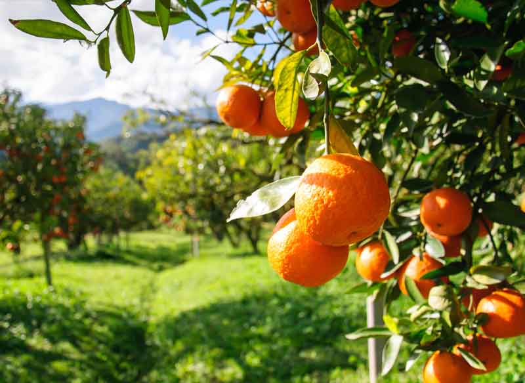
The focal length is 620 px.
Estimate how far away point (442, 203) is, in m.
0.595
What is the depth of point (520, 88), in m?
0.551
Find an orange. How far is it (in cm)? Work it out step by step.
Pixel: (342, 199)
Endpoints: (297, 220), (384, 179)
Apparent size = sqrt((384 - 297)^2 + (220 - 179)^2) = 96 px
True size ≈ 7.8 cm
Distance = focal length * true size / apparent size = 620 * 7.8 / 96 = 50.4 cm
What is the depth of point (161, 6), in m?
0.520
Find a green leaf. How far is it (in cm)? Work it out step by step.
Pixel: (288, 90)
Endpoints: (284, 126), (294, 53)
Apparent size = sqrt((294 - 284)^2 + (126 - 53)^2) = 74 px
True size ≈ 6.2 cm
Distance = focal length * true size / apparent size = 620 * 6.2 / 74 = 51.9 cm
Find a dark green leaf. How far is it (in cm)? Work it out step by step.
Pixel: (48, 29)
Endpoints: (10, 22), (85, 37)
Apparent size = sqrt((85 - 10)^2 + (37 - 22)^2) = 76 px
True size ≈ 6.5 cm
Distance = focal length * true size / apparent size = 620 * 6.5 / 76 = 53.0 cm
